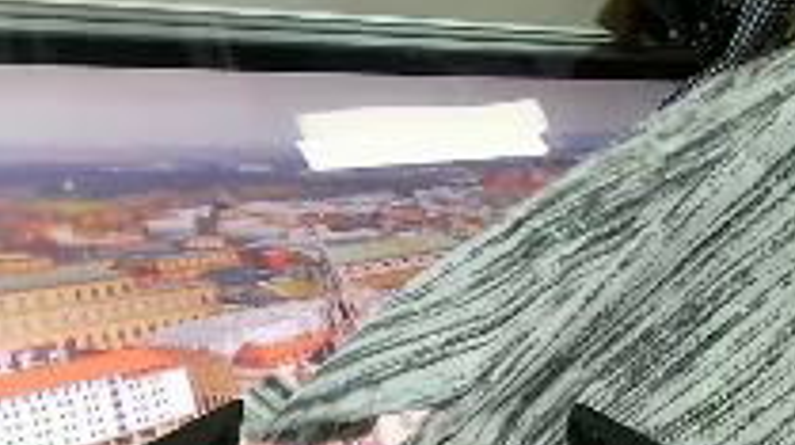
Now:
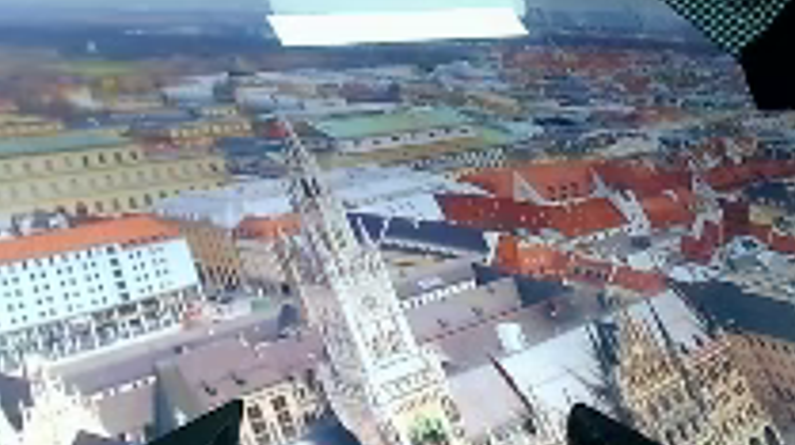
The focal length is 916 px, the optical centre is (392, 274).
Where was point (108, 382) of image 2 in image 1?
out of view
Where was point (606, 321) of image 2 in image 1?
hidden
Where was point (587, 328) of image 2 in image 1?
hidden
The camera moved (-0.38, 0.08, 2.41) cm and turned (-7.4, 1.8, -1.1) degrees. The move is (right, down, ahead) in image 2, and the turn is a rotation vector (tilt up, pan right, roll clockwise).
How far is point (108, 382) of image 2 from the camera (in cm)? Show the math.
Same point in image 1: out of view, so can't triangulate
Depth ≈ 54.6 cm
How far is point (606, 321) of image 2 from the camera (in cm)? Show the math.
Same point in image 1: hidden, so can't triangulate
Depth ≈ 72.0 cm
